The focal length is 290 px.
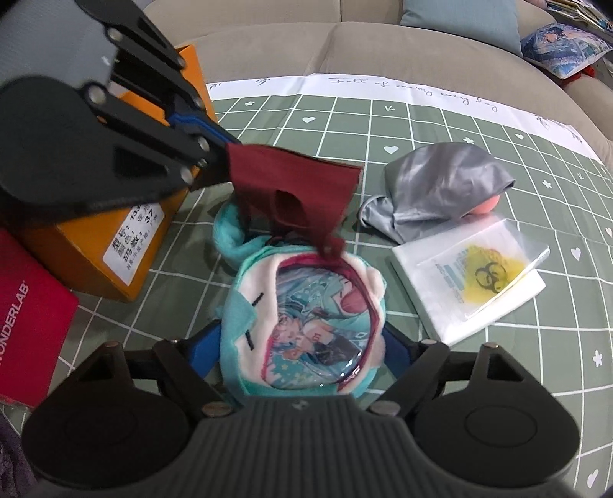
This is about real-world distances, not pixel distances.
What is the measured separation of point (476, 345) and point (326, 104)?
30.6 cm

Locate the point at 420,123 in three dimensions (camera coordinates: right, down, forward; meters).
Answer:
(0.132, -0.151, 0.278)

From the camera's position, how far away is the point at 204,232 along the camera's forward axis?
0.690 ft

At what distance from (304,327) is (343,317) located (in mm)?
19

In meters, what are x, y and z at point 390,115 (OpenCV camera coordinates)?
(0.101, -0.164, 0.290)

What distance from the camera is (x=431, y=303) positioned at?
0.474ft

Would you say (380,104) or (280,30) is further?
(280,30)

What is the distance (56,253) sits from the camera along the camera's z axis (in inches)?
5.12

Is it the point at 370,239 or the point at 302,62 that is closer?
the point at 370,239

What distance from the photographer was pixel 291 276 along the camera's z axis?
0.473 ft

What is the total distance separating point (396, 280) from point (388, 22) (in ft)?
3.306

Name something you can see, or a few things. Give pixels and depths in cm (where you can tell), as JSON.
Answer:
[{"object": "green checked cloth", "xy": [441, 126], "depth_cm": 27.3}, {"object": "dark red mask", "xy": [295, 188], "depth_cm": 13.8}, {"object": "clear packet", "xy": [479, 276]}, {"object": "orange box", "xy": [107, 245], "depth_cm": 14.8}, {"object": "grey satin cloth", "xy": [441, 184], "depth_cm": 17.1}, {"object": "plush pouch", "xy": [307, 307], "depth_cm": 13.5}]

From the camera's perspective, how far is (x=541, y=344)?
0.133m

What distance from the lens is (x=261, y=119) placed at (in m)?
0.305

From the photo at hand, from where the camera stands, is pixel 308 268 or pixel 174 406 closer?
pixel 174 406

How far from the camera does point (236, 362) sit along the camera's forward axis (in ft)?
0.380

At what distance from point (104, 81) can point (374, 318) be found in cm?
14.7

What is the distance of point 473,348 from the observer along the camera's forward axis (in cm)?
14.1
